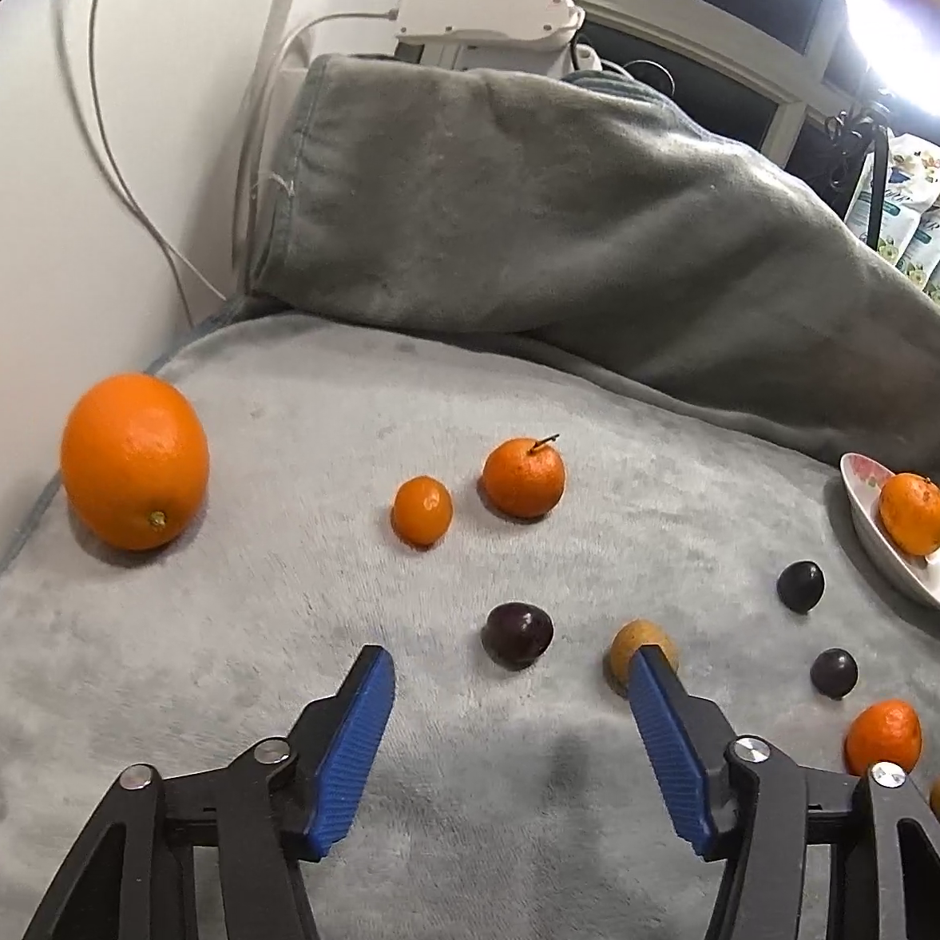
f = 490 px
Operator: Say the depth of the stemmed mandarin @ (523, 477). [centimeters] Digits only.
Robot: 21.1
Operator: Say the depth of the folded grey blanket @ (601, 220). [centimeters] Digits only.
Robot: 26.2
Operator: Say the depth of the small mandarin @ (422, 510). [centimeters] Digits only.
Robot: 18.9
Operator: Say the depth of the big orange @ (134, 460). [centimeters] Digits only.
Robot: 12.9
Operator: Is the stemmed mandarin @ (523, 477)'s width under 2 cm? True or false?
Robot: false
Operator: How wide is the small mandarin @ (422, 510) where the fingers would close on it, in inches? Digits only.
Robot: 1.0
